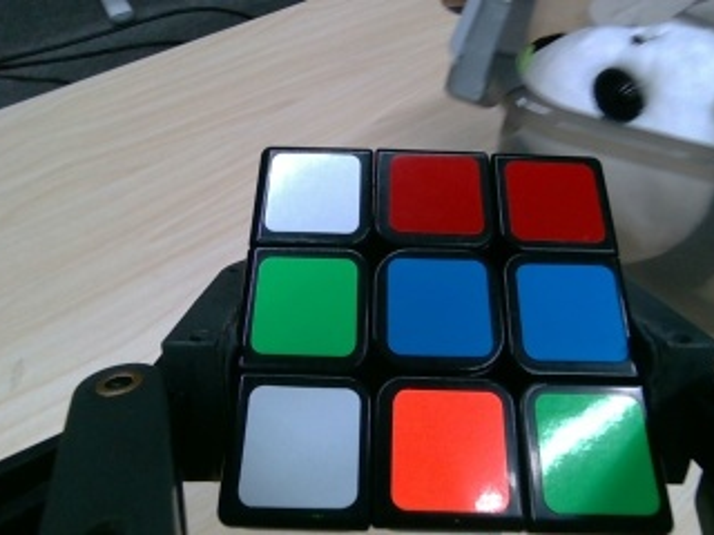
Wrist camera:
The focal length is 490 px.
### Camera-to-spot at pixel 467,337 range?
~7.4 cm

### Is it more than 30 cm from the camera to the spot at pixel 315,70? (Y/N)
Y

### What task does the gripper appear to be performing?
Grasping a puzzle cube

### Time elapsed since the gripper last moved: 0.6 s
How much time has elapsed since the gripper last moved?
The elapsed time since the gripper last moved is 0.6 s.

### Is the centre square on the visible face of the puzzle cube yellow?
No, it is blue.

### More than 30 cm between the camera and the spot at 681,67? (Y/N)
N

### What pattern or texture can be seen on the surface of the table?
The table has a pale, streaked wood-grain pattern.

